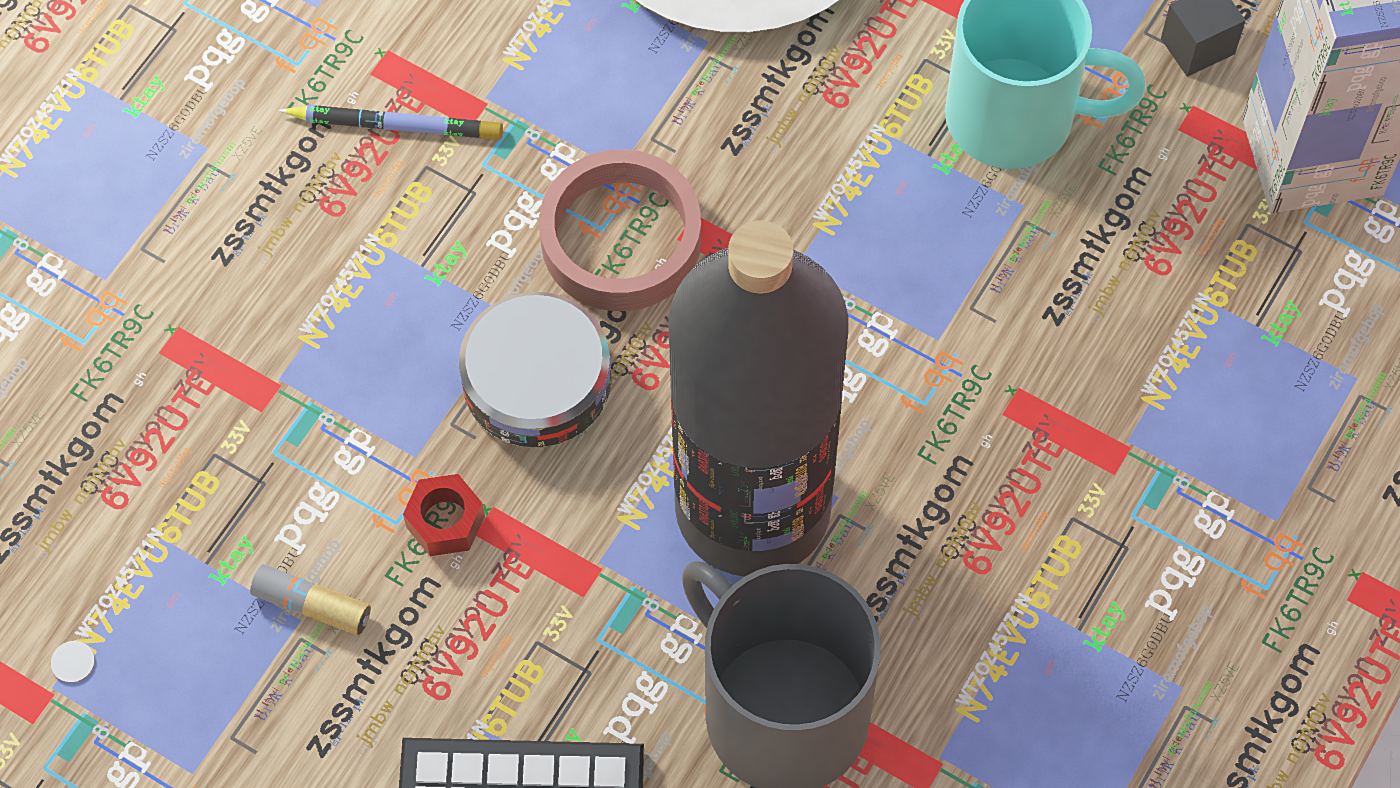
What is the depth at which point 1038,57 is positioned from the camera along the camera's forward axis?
171.4cm

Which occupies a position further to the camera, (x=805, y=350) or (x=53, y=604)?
(x=53, y=604)

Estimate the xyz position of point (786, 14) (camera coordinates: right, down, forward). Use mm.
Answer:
(52, -228, 1723)

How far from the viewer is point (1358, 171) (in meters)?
1.654

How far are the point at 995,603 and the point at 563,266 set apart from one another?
0.313m

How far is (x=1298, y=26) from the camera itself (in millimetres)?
1567

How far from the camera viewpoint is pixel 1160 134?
1707mm

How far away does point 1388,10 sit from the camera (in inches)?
59.56

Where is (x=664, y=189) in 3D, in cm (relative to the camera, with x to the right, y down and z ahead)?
(-2.1, -12.0, 168.3)

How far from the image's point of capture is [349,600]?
5.150 feet

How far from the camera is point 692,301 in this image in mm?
1379

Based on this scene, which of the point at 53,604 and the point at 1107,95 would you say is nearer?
the point at 53,604

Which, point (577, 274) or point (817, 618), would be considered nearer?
point (817, 618)

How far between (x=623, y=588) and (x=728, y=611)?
118 mm

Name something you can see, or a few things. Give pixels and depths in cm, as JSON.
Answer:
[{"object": "mug", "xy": [1026, 52], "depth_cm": 171.5}, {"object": "nut", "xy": [437, 494], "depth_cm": 160.0}]

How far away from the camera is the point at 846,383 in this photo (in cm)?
164.0

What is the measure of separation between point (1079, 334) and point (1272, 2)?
0.258 m

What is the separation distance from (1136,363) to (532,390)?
0.347 m
